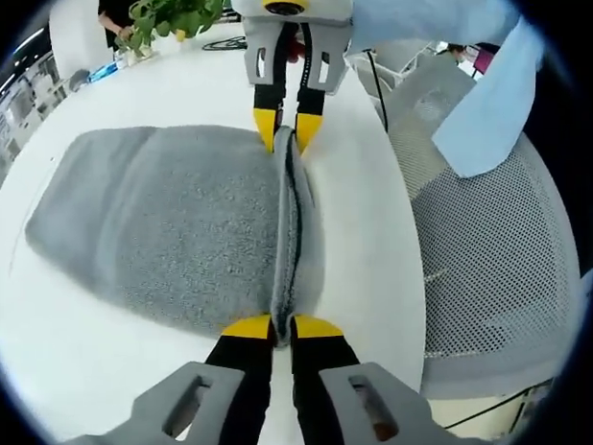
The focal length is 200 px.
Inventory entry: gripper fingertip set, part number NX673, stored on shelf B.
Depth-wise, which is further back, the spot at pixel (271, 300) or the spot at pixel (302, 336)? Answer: Probably the spot at pixel (271, 300).
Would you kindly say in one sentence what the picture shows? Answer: It shows two yellow-tipped grippers pinching a grey towel at both ends of one edge on a white tabletop.
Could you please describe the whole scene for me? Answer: Two grippers with yellow fingertips are holding the edge of a grey towel on a white surface, one from the near side and one from the far side. A grey mesh basket with light blue cloth hanging over it stands to the right. Green leaves and part of a person in dark clothing can be seen at the top left.
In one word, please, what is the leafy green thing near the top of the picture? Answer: Plant
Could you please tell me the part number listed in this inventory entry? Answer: The part number listed is NX673.
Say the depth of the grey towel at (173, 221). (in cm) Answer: Roughly 12.7 cm from the viewpoint.
